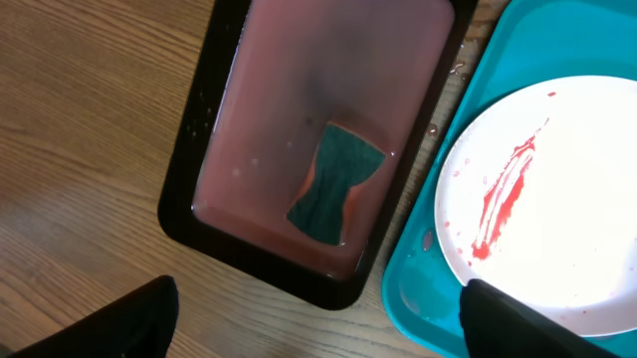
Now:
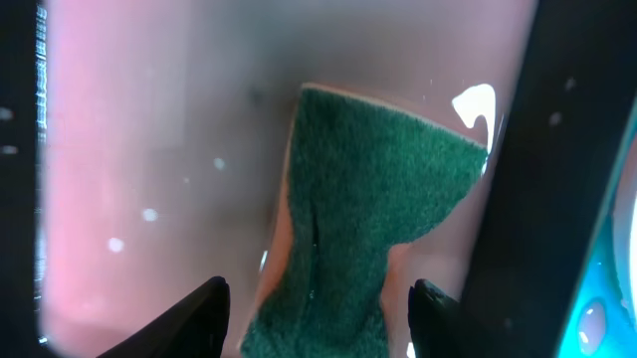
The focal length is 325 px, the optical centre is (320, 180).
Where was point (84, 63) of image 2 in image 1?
[241, 94]
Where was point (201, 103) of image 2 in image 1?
[286, 119]
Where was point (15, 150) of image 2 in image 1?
[207, 125]
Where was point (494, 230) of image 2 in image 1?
[390, 188]
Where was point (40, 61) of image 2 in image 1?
[224, 90]
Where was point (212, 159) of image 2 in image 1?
[286, 141]
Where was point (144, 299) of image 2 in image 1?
[243, 198]
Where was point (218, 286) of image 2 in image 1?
on the gripper
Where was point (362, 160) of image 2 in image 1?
[342, 150]
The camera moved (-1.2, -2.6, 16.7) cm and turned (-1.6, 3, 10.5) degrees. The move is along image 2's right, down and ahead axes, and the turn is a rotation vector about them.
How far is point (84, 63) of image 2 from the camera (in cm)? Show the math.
In image 1: (241, 94)
Lens distortion: small
Without the rotation = (241, 94) rotated by (1.6, -3, -10.5) degrees = (207, 101)
Shift in x = 207 - 84 = 123 px
Pixels from centre = 207 - 320 = -113 px
Depth = (focal length * move right - pixels from centre * move ahead) / shift = (325 * (-1.2) - (-113) * 16.7) / 123 = (-390 - (-1887.1)) / 123 = 1497.1 / 123 = 12.2 cm
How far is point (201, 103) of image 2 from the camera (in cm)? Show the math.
In image 1: (286, 119)
Lens distortion: small
Without the rotation = (286, 119) rotated by (1.6, -3, -10.5) degrees = (257, 118)
Shift in x = 257 - 201 = 56 px
Pixels from centre = 257 - 320 = -63 px
Depth = (focal length * move right - pixels from centre * move ahead) / shift = (325 * (-1.2) - (-63) * 16.7) / 56 = (-390 - (-1052.1)) / 56 = 662.1 / 56 = 11.8 cm
